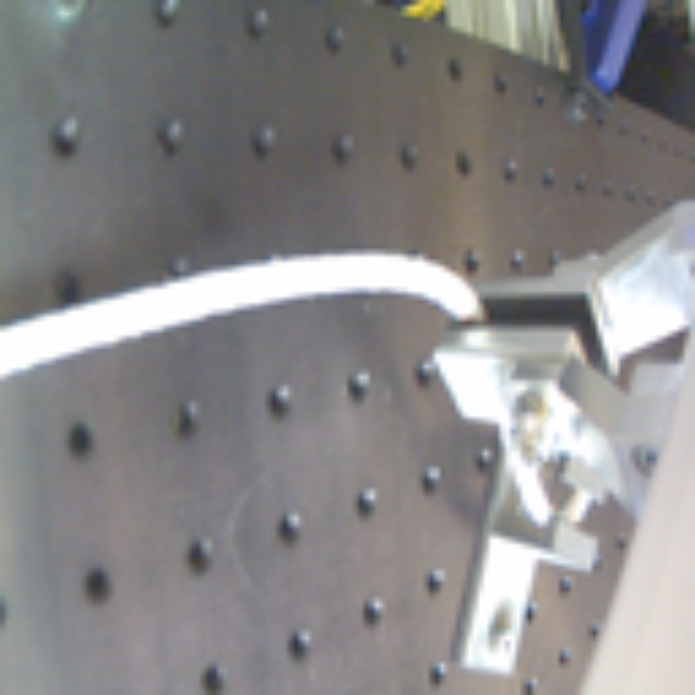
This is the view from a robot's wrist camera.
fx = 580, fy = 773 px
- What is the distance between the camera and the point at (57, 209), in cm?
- 11.1 centimetres
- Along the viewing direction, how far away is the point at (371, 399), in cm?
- 15.8 centimetres
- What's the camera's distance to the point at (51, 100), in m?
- 0.110 metres
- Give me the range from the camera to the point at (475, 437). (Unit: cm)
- 18.3 centimetres
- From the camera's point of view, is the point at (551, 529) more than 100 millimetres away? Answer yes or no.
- yes
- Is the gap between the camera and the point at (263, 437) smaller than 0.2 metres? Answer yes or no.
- yes
